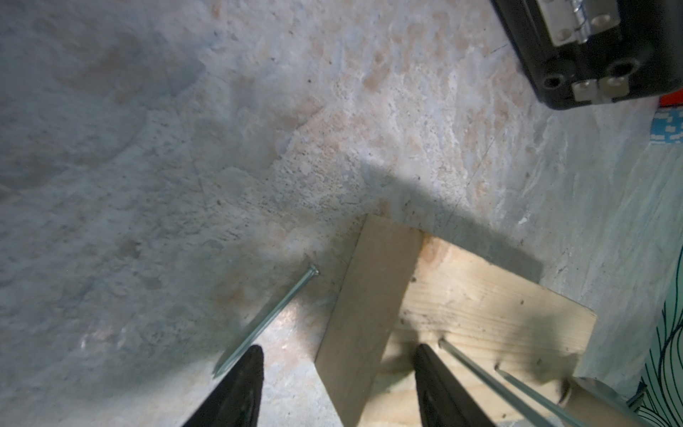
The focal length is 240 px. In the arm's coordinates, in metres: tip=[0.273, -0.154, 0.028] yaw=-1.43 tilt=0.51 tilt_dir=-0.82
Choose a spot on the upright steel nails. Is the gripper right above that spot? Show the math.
Upright steel nails: pixel (476, 369)
Going straight down, the gripper lands at: (317, 320)
Offset right in the picture ≈ 0.041 m
Offset up in the picture ≈ 0.001 m
Picture right, in the arm's axes = (cos(yaw), sin(yaw)) = (cos(-1.43), sin(-1.43)) = (0.140, -0.990)
Picture up, in the arm's axes = (-sin(yaw), cos(yaw)) = (0.990, 0.140)
Move = offset right × picture right + offset up × picture up = 0.041 × (0.140, -0.990) + 0.001 × (0.990, 0.140) = (0.007, -0.040) m
New position = tip + move = (0.273, -0.154) + (0.007, -0.040) = (0.280, -0.194) m
Length of the move = √(0.007² + (-0.040)²) = 0.041 m
Lined up (within 0.02 m)? 0.041 ≥ 0.02, so no
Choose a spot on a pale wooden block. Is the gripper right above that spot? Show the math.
Pale wooden block: pixel (480, 303)
Going straight down, the gripper lands at: (317, 320)
Offset right in the picture ≈ 0.061 m
Offset up in the picture ≈ 0.014 m
Picture right, in the arm's axes = (cos(yaw), sin(yaw)) = (cos(-1.43), sin(-1.43)) = (0.140, -0.990)
Picture up, in the arm's axes = (-sin(yaw), cos(yaw)) = (0.990, 0.140)
Move = offset right × picture right + offset up × picture up = 0.061 × (0.140, -0.990) + 0.014 × (0.990, 0.140) = (0.022, -0.058) m
New position = tip + move = (0.273, -0.154) + (0.022, -0.058) = (0.295, -0.212) m
Length of the move = √(0.022² + (-0.058)²) = 0.062 m
Lined up (within 0.02 m)? 0.062 ≥ 0.02, so no
